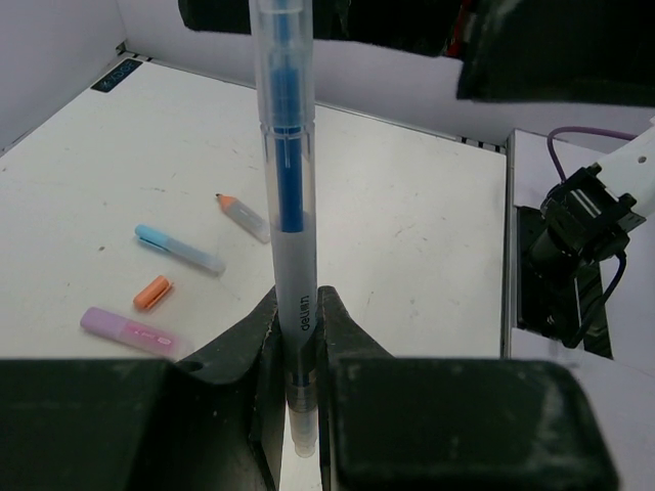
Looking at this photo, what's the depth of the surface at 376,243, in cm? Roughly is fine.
52 cm
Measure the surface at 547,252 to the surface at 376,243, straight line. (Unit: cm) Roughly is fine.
21 cm
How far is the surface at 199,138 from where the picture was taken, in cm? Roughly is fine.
61 cm
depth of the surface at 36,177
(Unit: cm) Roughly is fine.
54 cm
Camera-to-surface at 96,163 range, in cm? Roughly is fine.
56 cm
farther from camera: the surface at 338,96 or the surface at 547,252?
the surface at 338,96
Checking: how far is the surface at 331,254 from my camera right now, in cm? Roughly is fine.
51 cm
